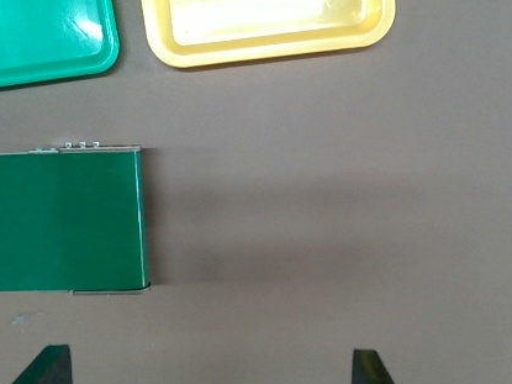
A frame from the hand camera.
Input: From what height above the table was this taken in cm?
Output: 54.9
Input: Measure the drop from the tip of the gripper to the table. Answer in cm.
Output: 40.0
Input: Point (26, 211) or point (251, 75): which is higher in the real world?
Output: point (26, 211)
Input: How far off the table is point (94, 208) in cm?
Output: 6.5
